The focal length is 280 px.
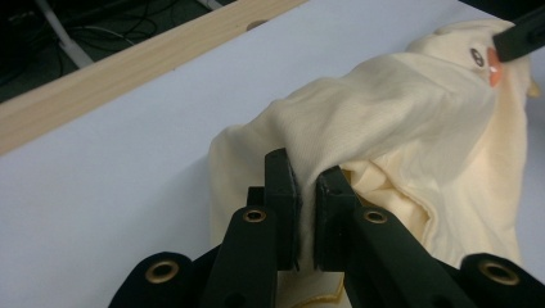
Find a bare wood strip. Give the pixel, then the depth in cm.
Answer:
(129,71), 33.6 cm

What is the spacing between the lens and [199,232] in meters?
0.212

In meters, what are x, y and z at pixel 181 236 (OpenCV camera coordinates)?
(-0.068, 0.062, 0.210)

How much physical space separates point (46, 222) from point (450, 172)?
0.295 meters

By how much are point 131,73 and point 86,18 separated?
1528mm

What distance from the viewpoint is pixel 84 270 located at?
0.639 ft

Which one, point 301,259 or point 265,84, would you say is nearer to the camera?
point 301,259

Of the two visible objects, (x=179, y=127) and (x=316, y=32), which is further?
(x=316, y=32)

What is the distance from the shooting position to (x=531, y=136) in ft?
0.899

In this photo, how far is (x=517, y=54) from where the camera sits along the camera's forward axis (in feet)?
0.679

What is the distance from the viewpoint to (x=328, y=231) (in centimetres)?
7.9

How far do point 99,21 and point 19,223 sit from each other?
1.634 metres

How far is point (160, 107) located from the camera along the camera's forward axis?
0.280 metres

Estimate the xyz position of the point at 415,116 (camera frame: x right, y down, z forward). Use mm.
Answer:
(63, -17, 123)

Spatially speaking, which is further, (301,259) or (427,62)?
(427,62)

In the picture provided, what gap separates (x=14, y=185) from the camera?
0.227m

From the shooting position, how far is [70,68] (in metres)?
1.284

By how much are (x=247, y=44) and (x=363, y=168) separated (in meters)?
0.268
